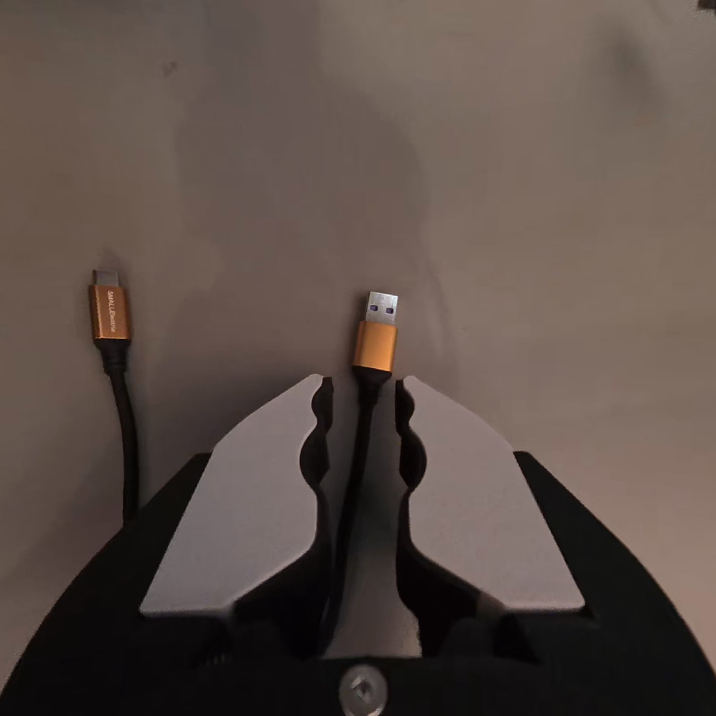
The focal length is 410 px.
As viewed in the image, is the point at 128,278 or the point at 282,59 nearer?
the point at 128,278

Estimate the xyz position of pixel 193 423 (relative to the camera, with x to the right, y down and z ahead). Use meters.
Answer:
(-0.060, 0.025, 0.151)

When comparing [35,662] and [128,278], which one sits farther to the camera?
[128,278]

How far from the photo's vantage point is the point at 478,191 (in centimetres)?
17.9

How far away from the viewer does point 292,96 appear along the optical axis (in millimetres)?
190

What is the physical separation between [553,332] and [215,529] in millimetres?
141

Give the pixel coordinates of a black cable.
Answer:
(356, 471)

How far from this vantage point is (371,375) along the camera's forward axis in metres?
0.151

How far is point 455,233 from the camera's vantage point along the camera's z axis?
0.173 meters

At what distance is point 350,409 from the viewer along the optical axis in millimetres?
153

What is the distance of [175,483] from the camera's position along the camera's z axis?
0.278ft

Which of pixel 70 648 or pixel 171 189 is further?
pixel 171 189

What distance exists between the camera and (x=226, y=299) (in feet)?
0.539

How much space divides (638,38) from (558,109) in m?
0.054

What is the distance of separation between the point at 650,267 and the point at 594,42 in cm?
10.9

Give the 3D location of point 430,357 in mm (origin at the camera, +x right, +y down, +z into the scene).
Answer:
(28, 1, 159)

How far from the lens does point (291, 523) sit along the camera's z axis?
0.075 m

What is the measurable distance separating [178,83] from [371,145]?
8.6 centimetres
